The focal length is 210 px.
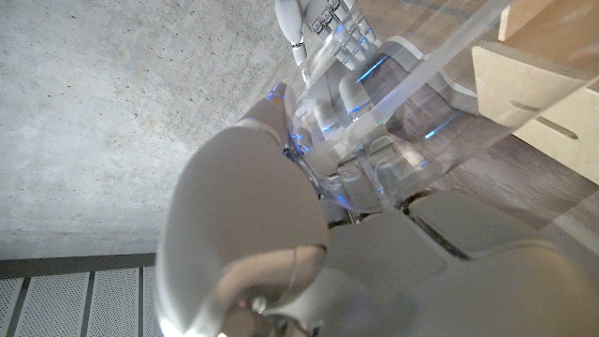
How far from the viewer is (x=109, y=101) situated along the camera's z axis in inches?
27.12

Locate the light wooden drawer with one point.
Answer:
(552, 84)

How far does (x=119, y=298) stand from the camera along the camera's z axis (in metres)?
1.04

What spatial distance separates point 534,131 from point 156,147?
3.511 feet

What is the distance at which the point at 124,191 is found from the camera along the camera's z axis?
927mm

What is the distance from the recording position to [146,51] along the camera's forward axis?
646 millimetres

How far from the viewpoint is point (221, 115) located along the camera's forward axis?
2.932 ft

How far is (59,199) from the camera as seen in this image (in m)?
0.82

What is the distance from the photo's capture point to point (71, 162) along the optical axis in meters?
0.76

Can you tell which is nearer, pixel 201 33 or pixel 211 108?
pixel 201 33

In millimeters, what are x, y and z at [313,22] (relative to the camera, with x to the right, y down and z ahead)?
(21, -242, 349)

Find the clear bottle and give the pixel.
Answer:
[411,111]

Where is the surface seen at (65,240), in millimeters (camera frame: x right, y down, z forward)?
(-1082, 258, 953)

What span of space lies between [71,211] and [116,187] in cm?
19.4

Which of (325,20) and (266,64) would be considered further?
(266,64)

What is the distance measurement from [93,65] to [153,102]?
16.7 cm

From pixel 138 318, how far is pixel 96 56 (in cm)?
107.8

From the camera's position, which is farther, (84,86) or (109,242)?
(109,242)

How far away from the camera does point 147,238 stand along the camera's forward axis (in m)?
1.18
